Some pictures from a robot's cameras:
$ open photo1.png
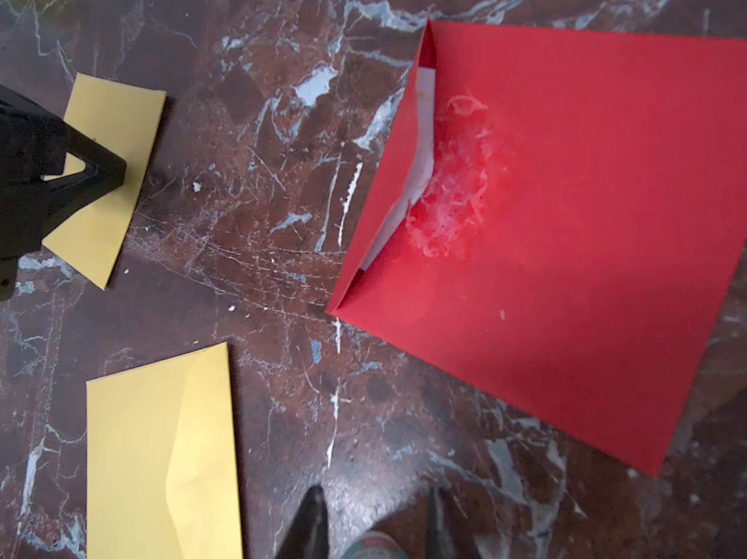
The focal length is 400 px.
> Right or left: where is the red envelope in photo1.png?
Right.
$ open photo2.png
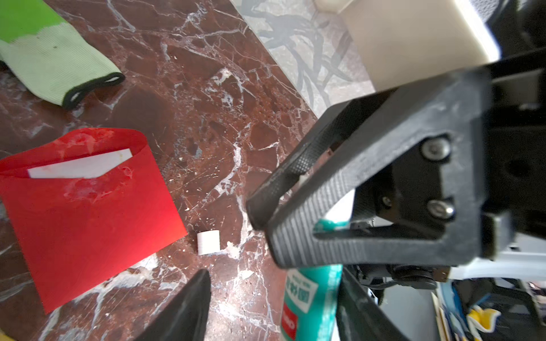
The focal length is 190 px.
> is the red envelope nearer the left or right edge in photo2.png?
Left.
